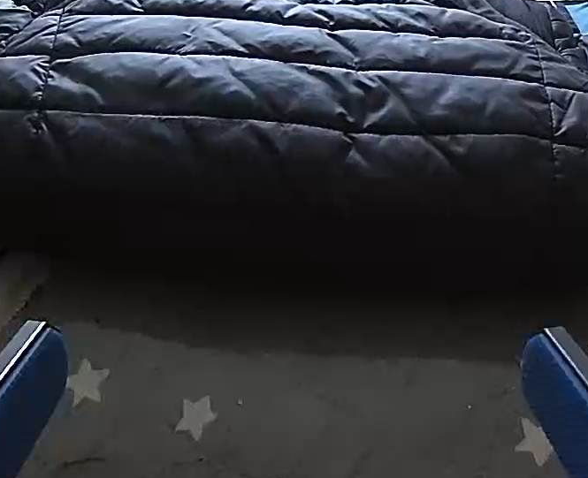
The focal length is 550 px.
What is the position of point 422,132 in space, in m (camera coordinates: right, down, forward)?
(0.045, -0.036, 0.184)

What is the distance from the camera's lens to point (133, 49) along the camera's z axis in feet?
0.664

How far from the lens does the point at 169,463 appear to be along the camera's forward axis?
0.642ft

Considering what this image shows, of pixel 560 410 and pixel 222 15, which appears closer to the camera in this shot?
pixel 560 410

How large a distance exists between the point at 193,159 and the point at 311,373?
4.10 inches

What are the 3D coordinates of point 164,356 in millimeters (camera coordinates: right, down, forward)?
(-55, 51, 225)

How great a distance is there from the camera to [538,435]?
0.206 m

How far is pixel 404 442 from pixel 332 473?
3.1 cm

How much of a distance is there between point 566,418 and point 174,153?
142 millimetres

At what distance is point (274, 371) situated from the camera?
0.741 ft

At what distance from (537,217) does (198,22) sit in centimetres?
15.7

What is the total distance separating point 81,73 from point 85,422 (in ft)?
0.454

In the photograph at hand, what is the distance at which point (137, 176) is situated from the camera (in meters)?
0.180

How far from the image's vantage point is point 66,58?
195 mm

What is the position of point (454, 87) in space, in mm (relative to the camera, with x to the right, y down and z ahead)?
(62, -57, 198)

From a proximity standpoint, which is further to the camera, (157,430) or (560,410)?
(157,430)

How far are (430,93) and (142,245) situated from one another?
0.121 metres

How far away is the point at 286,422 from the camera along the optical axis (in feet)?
0.692

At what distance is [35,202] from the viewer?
0.611ft

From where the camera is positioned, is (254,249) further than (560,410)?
Yes

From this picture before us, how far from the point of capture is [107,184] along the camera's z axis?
181 millimetres
